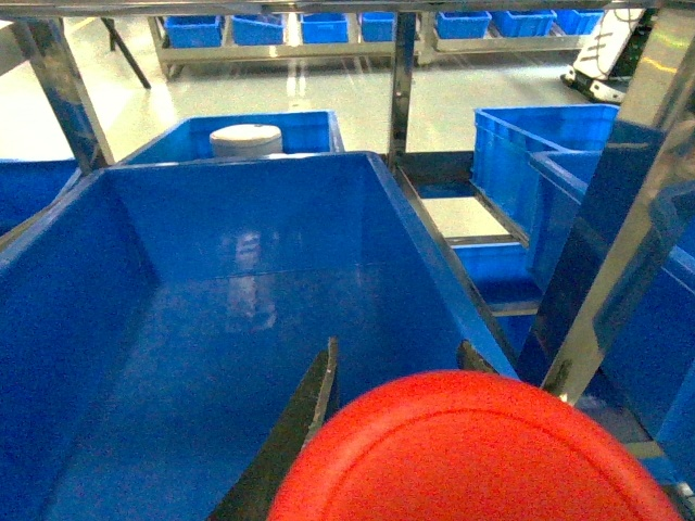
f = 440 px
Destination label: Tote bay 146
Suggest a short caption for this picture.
Looking into an empty blue bin
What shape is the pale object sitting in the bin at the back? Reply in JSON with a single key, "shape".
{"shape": "round"}
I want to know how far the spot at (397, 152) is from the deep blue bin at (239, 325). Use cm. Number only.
60.2
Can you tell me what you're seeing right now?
I see an empty blue bin in front of me with metal posts and more blue bins around it, and a rounded red part with dark fingers at the bottom of the view.
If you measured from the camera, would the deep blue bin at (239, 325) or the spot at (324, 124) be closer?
deep blue bin at (239, 325)
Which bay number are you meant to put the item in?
Bay 146
